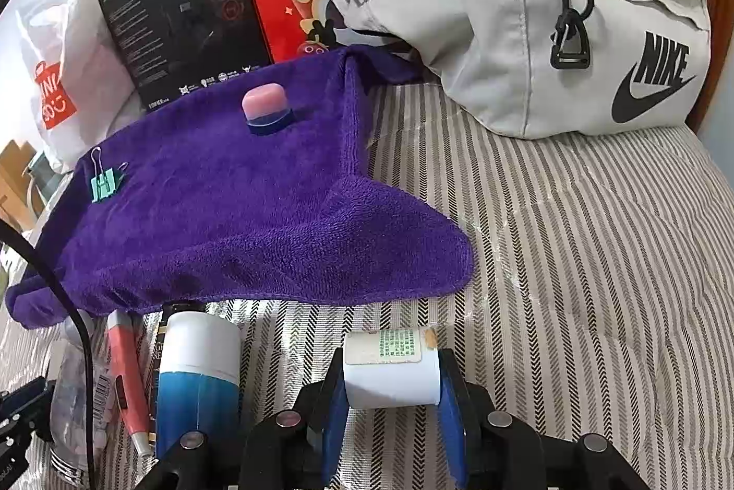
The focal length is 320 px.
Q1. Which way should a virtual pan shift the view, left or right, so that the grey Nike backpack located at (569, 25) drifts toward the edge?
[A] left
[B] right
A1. [A] left

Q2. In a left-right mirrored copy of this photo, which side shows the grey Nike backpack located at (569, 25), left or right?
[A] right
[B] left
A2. [B] left

